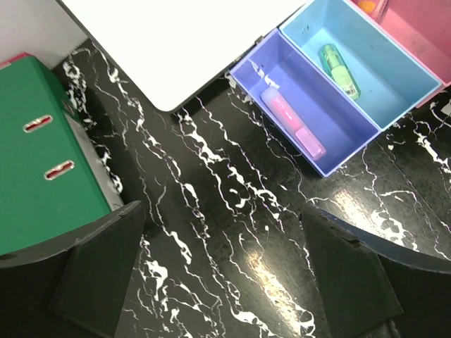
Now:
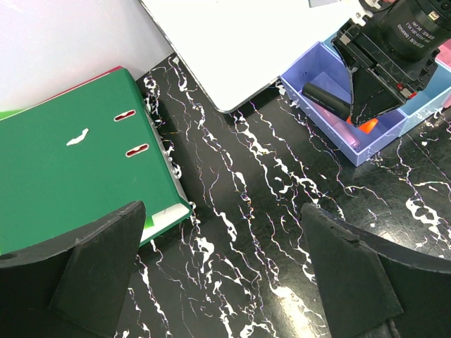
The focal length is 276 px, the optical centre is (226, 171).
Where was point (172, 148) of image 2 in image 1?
[108, 156]
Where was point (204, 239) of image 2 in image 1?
[155, 262]
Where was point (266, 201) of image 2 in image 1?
[221, 217]
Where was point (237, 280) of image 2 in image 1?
[196, 307]
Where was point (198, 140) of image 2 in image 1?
[138, 145]
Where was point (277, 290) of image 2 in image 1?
[239, 315]
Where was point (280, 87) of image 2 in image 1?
[230, 78]
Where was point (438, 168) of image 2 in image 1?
[404, 176]
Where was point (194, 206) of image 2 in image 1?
hidden
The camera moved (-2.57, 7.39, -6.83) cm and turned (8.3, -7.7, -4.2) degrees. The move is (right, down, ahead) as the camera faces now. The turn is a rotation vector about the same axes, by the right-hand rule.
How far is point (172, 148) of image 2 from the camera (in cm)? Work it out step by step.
Same point in image 1: (108, 156)
Lens distortion: small
Corrected for the turn = (108, 156) rotated by (-8.3, 7.7, 4.2) degrees = (150, 189)
Shift in y = 189 - 148 = 41 px
Pixels from centre = 189 - 171 = 18 px
Depth = (focal length * move down - pixels from centre * move ahead) / shift = (276 * 7.39 - 18 * (-6.83)) / 41 = (2039.64 - (-122.94)) / 41 = 2162.58 / 41 = 52.7 cm
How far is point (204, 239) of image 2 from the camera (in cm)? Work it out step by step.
Same point in image 1: (155, 262)
Lens distortion: small
Corrected for the turn = (155, 262) rotated by (-8.3, 7.7, 4.2) degrees = (182, 301)
Shift in y = 301 - 239 = 62 px
Pixels from centre = 301 - 171 = 130 px
Depth = (focal length * move down - pixels from centre * move ahead) / shift = (276 * 7.39 - 130 * (-6.83)) / 62 = (2039.64 - (-887.9)) / 62 = 2927.54 / 62 = 47.2 cm
